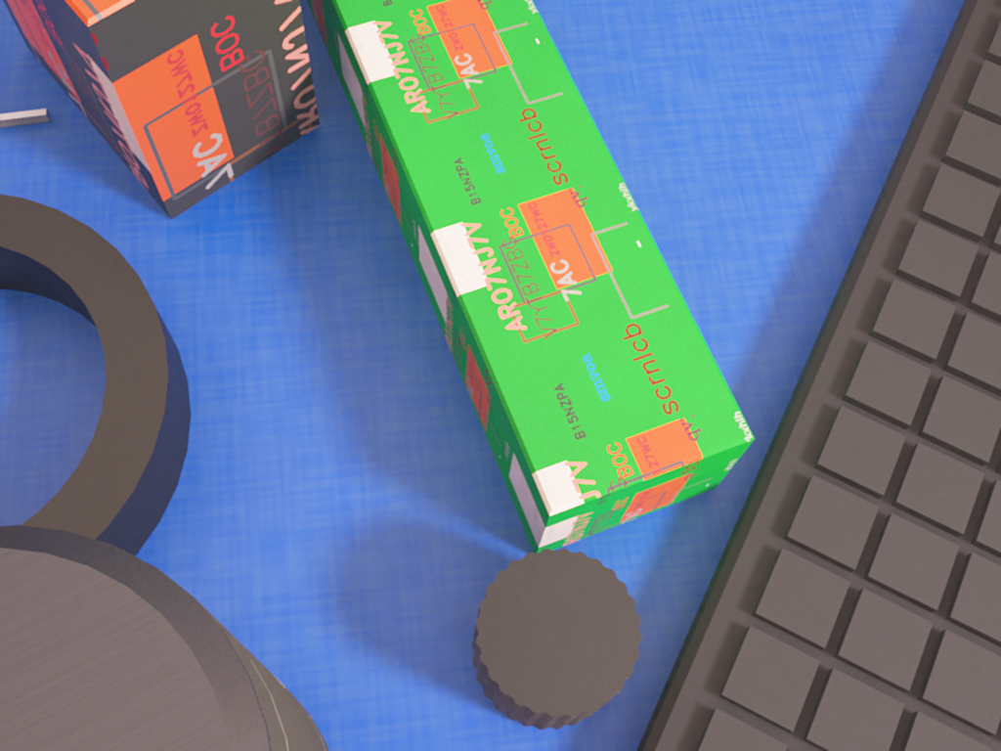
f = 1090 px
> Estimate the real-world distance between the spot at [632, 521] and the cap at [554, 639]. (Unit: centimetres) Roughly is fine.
5 cm.
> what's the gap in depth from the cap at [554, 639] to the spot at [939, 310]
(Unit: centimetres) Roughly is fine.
5 cm.
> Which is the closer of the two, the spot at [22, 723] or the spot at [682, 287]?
The spot at [22, 723].
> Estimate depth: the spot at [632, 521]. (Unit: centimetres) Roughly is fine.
26 cm.
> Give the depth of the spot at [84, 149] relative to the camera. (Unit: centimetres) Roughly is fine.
29 cm.
